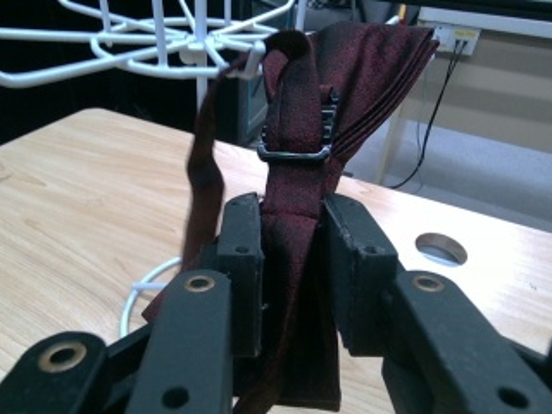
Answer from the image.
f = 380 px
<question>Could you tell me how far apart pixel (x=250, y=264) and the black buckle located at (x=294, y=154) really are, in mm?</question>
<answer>36 mm</answer>
